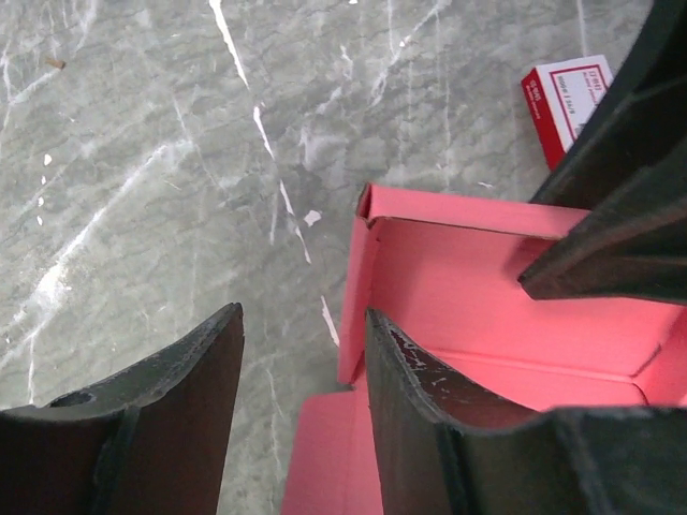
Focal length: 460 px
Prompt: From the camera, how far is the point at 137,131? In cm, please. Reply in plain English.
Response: Measured from the camera, the point at 137,131 is 22 cm away.

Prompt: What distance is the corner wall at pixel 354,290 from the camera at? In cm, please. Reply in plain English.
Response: Looking through the camera, the corner wall at pixel 354,290 is about 16 cm away.

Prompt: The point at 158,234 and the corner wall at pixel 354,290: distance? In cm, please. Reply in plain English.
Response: Going straight from the point at 158,234 to the corner wall at pixel 354,290 covers 11 cm.

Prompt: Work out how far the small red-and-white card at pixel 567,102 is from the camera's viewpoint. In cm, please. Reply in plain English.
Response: The photo places the small red-and-white card at pixel 567,102 at a depth of 23 cm.

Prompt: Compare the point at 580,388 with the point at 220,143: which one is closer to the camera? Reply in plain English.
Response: Comparing the point at 580,388 and the point at 220,143, the smaller distance from the camera belongs to the point at 580,388.

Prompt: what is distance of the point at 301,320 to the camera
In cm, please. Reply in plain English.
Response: In camera coordinates, the point at 301,320 has a depth of 21 cm.

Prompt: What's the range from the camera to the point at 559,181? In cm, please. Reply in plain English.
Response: The point at 559,181 lies at roughly 15 cm from the camera.

